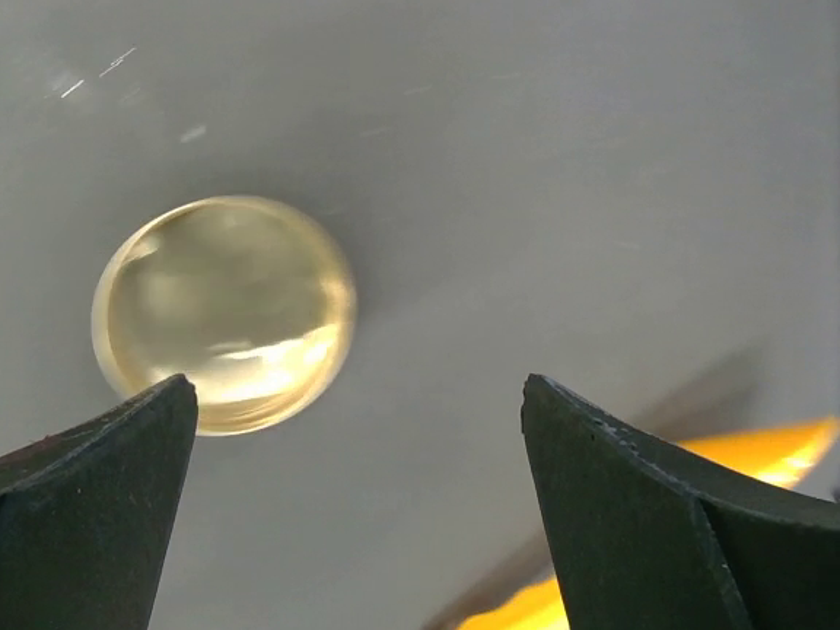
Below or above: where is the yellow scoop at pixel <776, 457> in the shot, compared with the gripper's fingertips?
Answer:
The yellow scoop at pixel <776, 457> appears below the gripper's fingertips in the shot.
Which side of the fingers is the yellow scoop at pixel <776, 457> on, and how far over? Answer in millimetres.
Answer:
Probably 220 mm right.
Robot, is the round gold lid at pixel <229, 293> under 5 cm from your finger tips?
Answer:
no
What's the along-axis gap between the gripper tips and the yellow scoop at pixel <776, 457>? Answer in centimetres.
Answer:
5.1 cm.
